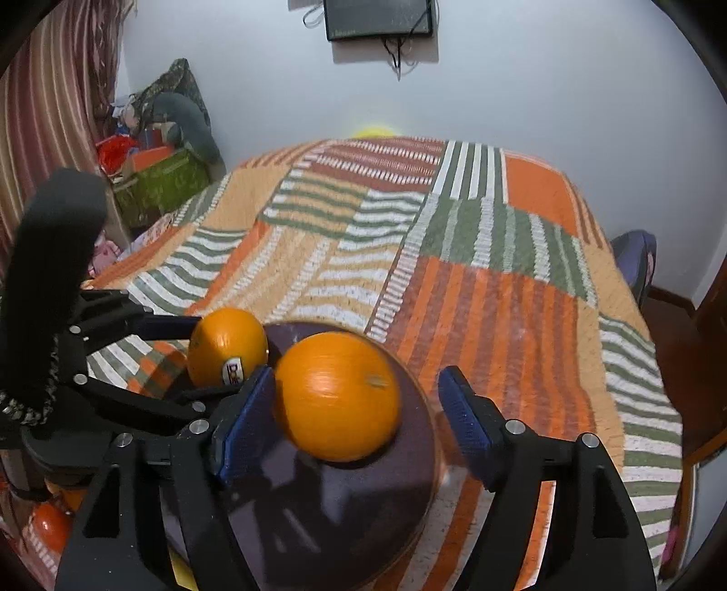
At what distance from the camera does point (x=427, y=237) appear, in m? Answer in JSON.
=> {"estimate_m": 0.276}
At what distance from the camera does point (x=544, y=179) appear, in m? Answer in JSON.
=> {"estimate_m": 0.346}
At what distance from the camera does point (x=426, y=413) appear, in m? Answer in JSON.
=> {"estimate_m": 0.146}
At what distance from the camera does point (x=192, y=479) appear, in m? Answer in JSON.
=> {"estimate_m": 0.050}
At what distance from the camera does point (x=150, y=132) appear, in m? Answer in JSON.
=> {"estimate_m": 0.964}
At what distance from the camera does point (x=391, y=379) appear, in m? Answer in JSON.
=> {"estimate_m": 0.136}
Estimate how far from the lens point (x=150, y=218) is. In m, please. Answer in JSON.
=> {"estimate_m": 0.880}
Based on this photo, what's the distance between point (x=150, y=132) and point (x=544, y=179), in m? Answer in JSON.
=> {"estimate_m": 1.649}
